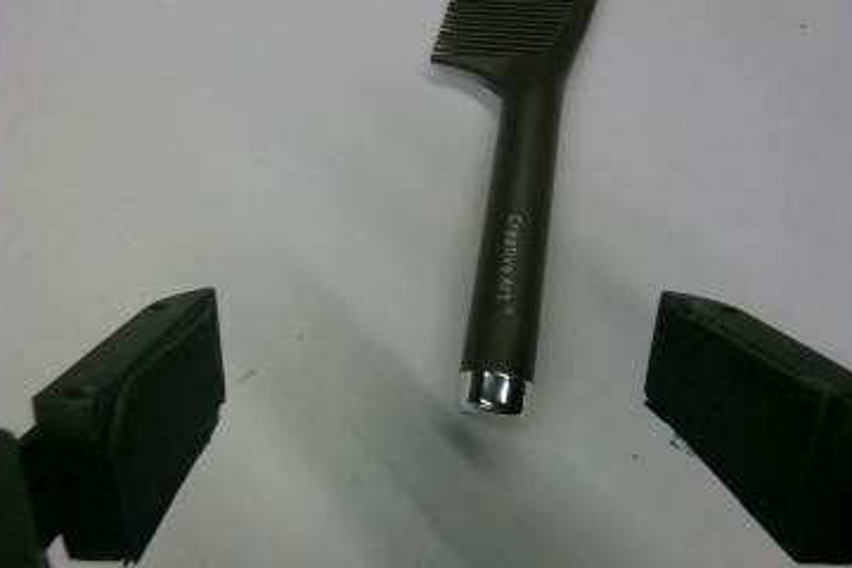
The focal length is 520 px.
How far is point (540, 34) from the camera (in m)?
0.17
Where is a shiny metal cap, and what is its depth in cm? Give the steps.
Position in the image: (491, 389)
Edges: (465, 394), (524, 394)
Apparent size = 524 - 465 = 59 px
Physical size ≈ 1.4 cm
Distance from the camera = focal length × physical size / apparent size = 520 × 1.4 / 59 = 12.3 cm
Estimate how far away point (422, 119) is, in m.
0.17
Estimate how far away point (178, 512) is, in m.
0.14
